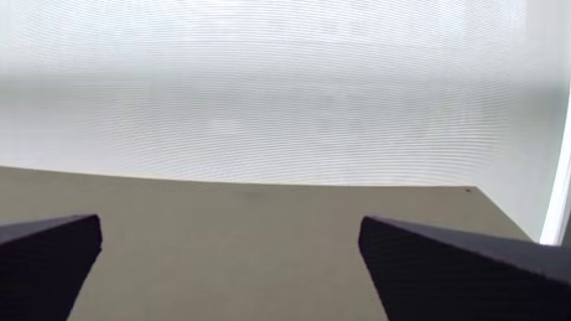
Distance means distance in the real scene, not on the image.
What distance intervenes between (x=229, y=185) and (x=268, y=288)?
23.8 centimetres

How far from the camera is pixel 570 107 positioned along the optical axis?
0.645 m

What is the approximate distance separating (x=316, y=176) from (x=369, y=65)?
190 millimetres

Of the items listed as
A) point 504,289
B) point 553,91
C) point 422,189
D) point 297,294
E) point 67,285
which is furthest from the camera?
point 553,91

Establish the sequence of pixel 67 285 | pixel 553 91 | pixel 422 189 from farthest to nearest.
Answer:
pixel 553 91 → pixel 422 189 → pixel 67 285

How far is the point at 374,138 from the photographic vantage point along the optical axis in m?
0.653

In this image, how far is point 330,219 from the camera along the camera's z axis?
18.53 inches

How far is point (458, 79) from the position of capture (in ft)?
2.056

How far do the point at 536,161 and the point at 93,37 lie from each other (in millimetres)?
784

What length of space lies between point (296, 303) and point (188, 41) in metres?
0.425

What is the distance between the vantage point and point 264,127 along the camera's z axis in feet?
2.106

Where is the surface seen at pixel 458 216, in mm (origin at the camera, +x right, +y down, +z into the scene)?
(206, 69, 473)

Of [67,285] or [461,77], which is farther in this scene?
[461,77]

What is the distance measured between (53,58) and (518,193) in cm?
83.6

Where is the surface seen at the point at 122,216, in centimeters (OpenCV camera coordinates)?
(-18.2, 6.6, 45.2)

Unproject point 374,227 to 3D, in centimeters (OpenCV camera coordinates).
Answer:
(2.3, 1.7, 10.6)

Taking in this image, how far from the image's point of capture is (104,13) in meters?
0.579

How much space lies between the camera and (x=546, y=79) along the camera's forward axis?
0.630 meters

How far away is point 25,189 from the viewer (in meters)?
0.494

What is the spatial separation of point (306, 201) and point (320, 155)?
0.508 feet

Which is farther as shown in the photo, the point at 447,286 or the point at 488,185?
the point at 488,185

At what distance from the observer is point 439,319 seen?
0.077 metres

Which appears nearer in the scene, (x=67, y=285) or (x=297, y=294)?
(x=67, y=285)
